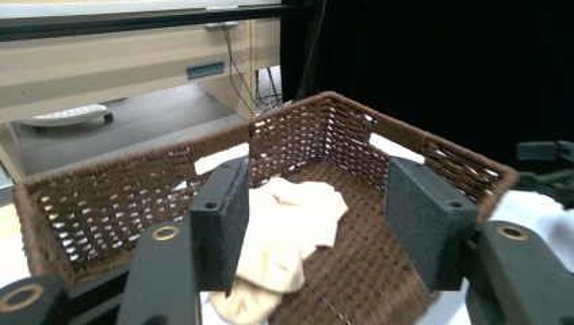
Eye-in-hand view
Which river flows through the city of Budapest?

The Danube

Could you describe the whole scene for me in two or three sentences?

A brown woven basket with white labels on its rim holds some crumpled cream-colored fabric. Dark gripper fingers reach in from the bottom of the view. Behind the basket are a beige piece of furniture, some cables and a black backdrop.

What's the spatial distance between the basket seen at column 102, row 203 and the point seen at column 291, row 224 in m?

0.206

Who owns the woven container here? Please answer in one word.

Unknown

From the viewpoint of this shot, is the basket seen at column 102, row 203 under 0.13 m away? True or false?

False

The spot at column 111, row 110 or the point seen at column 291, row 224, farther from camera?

spot at column 111, row 110

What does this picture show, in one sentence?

It shows a robot gripper's dark fingers in front of a brown woven basket with pale, crumpled fabric inside.

